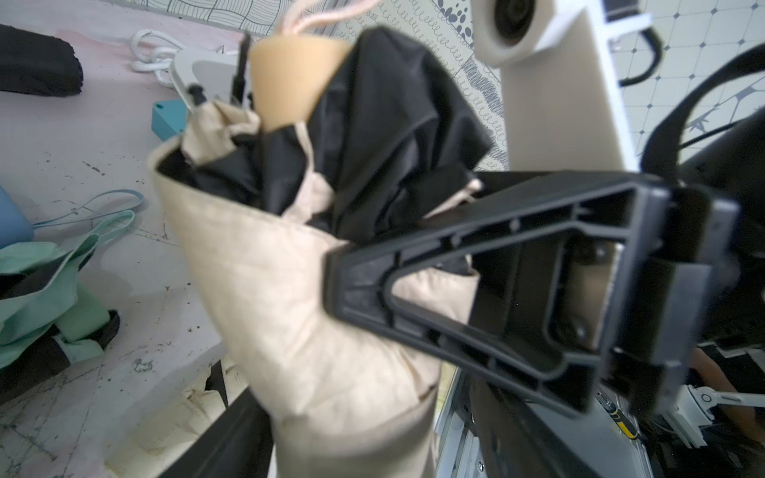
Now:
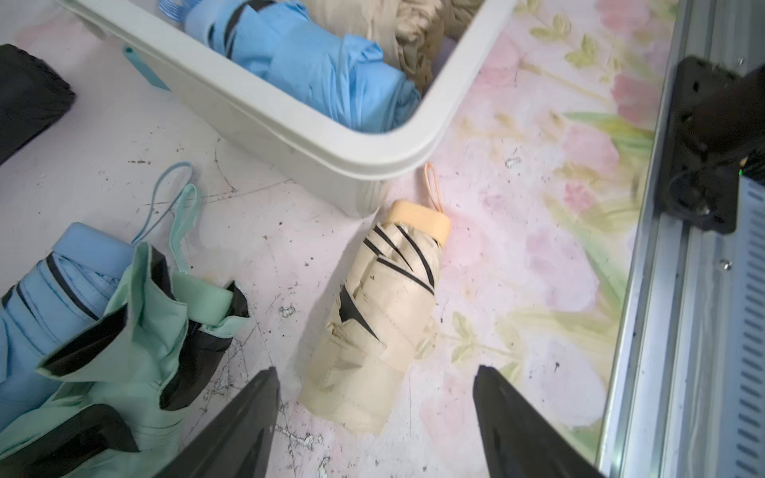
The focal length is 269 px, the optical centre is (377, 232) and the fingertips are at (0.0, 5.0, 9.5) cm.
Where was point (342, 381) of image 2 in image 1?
[176, 445]
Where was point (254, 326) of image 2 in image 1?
[96, 367]
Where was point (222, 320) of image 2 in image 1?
[79, 340]
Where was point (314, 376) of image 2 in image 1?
[142, 438]
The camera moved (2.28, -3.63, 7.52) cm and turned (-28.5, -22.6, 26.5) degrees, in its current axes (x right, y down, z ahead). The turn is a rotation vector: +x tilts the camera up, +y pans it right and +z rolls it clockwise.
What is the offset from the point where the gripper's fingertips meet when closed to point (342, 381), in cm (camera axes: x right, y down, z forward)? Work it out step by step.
Same point in image 1: (176, 445)
Lens distortion: small
Corrected for the turn = (176, 445) rotated by (28.5, 22.6, -26.5) degrees = (383, 293)
Disparity in y = 293 - 381 = -88 px
Pixels from centre = 293 - 232 = 61 px
Depth = (focal length · move down - pixels from centre · move ahead) / disparity = (269 · (-3.63) - 61 · 7.52) / (-88) = (-976.47 - 458.72) / (-88) = -1435.19 / (-88) = 16.3 cm
Right of the camera ≈ -2.1 cm
Down from the camera ≈ 8.4 cm
From the fingertips = (right, down, depth) - fingertips = (-2.1, 8.4, 16.3) - (0.0, 5.0, 9.5) = (-2.1, 3.4, 6.8) cm
Would the fingertips close on that exact spot? no
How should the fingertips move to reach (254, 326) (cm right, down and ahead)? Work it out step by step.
Same point in image 1: (96, 367)
Lens distortion: small
Corrected for the turn = (96, 367) rotated by (28.5, 22.6, -26.5) degrees = (311, 268)
Disparity in y = 268 - 326 = -58 px
Pixels from centre = 268 - 232 = 36 px
Depth = (focal length · move down - pixels from centre · move ahead) / disparity = (269 · (-3.63) - 36 · 7.52) / (-58) = (-976.47 - 270.72) / (-58) = -1247.19 / (-58) = 21.5 cm
Right of the camera ≈ -9.8 cm
Down from the camera ≈ 7.1 cm
From the fingertips = (right, down, depth) - fingertips = (-9.8, 7.1, 21.5) - (0.0, 5.0, 9.5) = (-9.8, 2.1, 12.0) cm
Would the fingertips close on that exact spot? no
